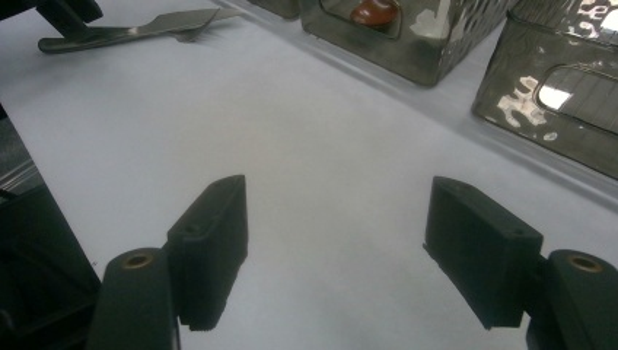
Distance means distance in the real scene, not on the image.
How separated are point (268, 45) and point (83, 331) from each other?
281 mm

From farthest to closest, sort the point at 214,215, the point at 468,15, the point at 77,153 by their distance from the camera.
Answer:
the point at 77,153 → the point at 468,15 → the point at 214,215

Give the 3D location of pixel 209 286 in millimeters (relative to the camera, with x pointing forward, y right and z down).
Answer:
(69, -21, 24)

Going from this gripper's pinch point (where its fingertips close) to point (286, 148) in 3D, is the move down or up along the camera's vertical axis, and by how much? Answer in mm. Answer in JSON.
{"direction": "up", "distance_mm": 29}

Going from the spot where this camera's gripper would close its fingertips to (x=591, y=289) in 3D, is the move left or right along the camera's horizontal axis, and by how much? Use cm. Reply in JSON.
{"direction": "right", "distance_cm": 4.2}

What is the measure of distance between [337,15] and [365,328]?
0.789ft

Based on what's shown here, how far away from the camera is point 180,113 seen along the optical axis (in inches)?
10.76

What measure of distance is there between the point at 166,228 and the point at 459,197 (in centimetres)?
18.9

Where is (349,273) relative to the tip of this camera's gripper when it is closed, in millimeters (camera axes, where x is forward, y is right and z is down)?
(71, 15, 48)

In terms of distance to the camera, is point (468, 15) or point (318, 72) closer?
point (468, 15)

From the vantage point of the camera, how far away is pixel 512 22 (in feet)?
0.577

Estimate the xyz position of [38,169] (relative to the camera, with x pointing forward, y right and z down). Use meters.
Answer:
(0.257, -0.221, -0.005)

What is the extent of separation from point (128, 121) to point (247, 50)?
0.423 ft

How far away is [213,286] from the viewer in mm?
70

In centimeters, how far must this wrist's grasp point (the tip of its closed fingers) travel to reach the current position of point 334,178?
10.8

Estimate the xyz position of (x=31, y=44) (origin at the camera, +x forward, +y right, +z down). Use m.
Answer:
(0.362, -0.318, -0.151)

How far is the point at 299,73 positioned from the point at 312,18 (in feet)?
0.190

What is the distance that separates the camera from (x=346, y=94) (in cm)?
26.4

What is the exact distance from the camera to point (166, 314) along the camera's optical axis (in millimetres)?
52

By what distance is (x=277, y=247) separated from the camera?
0.197 m

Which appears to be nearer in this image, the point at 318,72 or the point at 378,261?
the point at 378,261

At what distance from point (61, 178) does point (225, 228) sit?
242mm

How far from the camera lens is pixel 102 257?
205 mm

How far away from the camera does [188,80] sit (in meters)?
0.296

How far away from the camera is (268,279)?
18.6cm

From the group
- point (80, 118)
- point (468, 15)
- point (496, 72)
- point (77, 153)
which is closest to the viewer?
point (496, 72)

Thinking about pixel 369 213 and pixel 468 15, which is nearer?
pixel 369 213
